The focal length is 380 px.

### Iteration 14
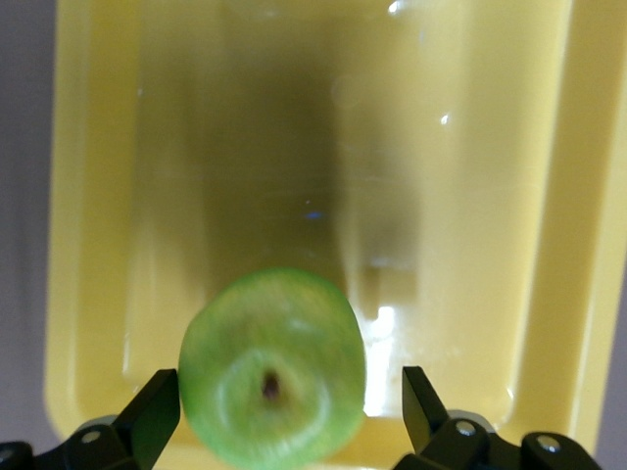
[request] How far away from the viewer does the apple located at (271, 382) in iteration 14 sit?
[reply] approx. 0.132 meters

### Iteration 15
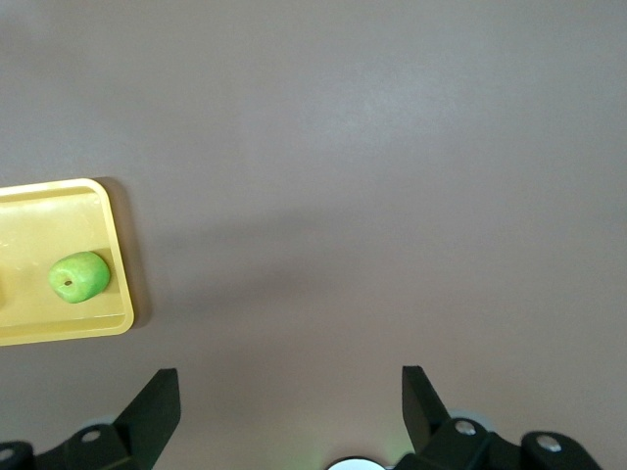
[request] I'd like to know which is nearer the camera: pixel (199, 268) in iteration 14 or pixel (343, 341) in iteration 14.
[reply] pixel (343, 341) in iteration 14
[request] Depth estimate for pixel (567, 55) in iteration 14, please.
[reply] approx. 0.188 meters
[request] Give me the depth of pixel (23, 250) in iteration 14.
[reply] approx. 0.205 meters
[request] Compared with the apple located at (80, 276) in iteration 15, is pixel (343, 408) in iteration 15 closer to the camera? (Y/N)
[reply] N
